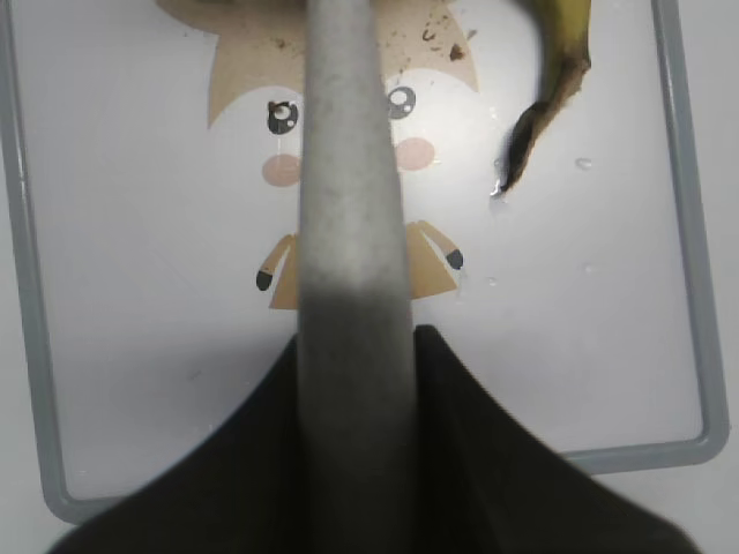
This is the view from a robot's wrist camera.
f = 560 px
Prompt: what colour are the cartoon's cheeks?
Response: The cartoon's cheeks are pink.

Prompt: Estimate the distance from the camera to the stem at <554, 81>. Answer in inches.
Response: The camera is separated from the stem at <554, 81> by 6.7in.

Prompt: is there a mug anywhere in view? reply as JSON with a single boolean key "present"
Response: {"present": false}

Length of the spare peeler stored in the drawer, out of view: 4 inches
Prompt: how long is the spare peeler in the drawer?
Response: 4 inches

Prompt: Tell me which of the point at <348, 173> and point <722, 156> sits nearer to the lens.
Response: Weighing the point at <348, 173> against point <722, 156> for camera distance, the nearer is the point at <348, 173>.

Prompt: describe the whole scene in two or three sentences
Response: A white board with a grey rim and a cartoon animal printed on it lies on a pale surface. The end of a banana with a dark, dried stem pokes in at the top right, and there are a few clear droplets and brown specks on the board. A blurry grey bar runs down the middle of the view, with a dark shape behind it at the bottom.

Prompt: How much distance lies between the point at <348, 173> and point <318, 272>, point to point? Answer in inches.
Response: The distance from the point at <348, 173> to point <318, 272> is 0.7in.

